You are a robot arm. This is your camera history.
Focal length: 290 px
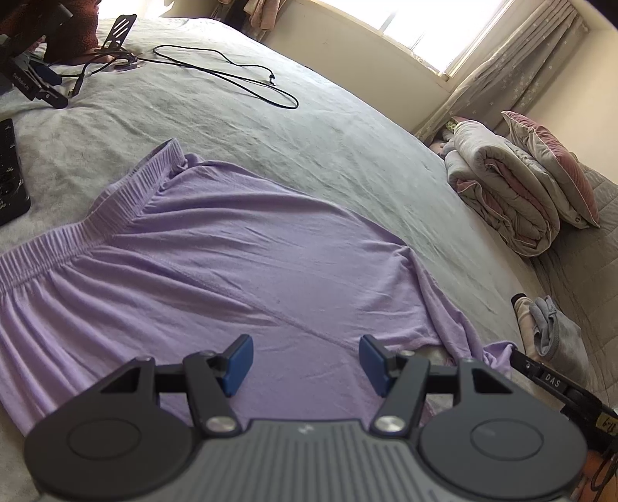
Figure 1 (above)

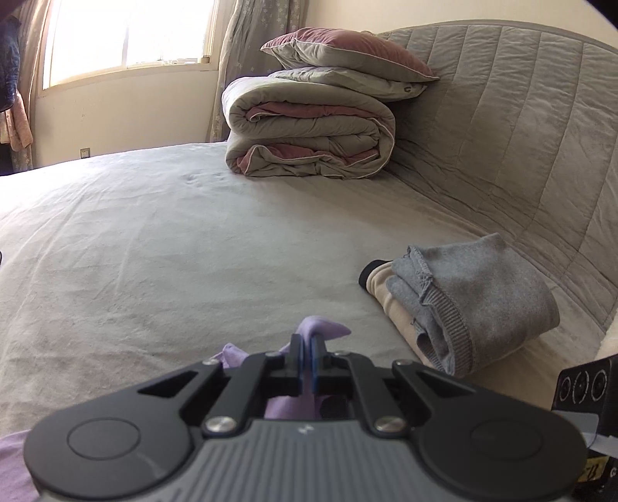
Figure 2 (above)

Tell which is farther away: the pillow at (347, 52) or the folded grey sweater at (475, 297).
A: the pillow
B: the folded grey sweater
A
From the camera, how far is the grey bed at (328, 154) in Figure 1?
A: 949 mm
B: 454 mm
B
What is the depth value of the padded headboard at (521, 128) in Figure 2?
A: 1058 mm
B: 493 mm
B
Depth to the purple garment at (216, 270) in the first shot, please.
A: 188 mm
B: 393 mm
A
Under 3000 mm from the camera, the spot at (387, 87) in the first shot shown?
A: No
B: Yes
B
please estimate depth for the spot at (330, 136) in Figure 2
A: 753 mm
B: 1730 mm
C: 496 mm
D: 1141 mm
A
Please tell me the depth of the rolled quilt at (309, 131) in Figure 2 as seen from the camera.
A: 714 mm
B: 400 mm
A
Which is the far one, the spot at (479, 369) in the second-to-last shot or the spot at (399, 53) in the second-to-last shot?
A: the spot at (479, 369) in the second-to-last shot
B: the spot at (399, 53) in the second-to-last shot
B
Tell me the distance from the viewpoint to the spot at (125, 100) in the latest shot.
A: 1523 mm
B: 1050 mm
A
